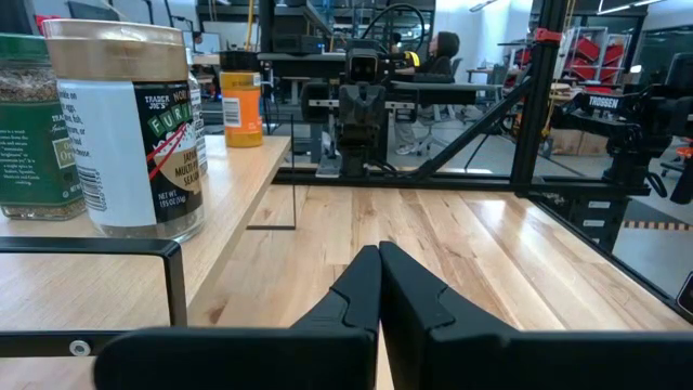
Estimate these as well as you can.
> How far must the end effector travel sideways and vertically to aim directly at the green lid? In inches, please. A rough figure will do. Format: JSON Count right and down as positive.
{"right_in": -8, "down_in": -3}
> the white-lidded jar at <119, 60> relative to the jaws, all three axes please
In inches, please. A rough figure will do. Format: JSON Positive means right and down and forward.
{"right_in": -5, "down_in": -2, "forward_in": 3}
> What distance along the pointing axis separates the jaws from the green lid? In inches, please. A rough figure will do. Format: JSON
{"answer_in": 5}
> What is the fingertip distance to the green-lidded jar at <39, 180>? In inches, please. A rough figure will do. Format: JSON
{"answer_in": 9}
